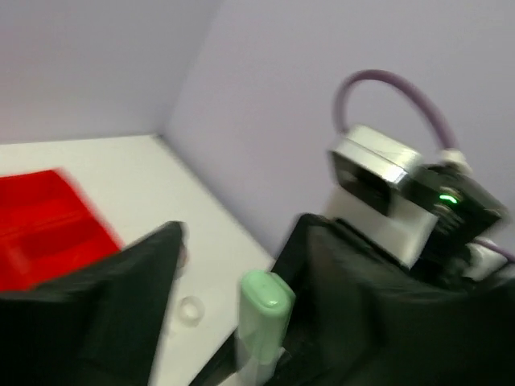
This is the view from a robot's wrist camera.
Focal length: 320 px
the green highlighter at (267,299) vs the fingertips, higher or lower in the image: lower
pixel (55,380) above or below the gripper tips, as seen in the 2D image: below
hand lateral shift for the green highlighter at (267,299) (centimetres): right: 1.0
